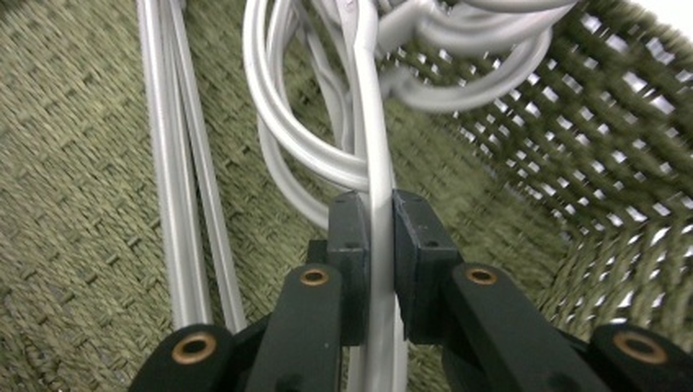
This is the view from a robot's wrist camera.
Can you tell how far the surface at column 355, row 200 is from the camera in inches? Return JSON.
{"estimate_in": 3.5}
At which pixel can you see the basket floor, and how far away, in inches? Return JSON.
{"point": [74, 188], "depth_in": 7.5}
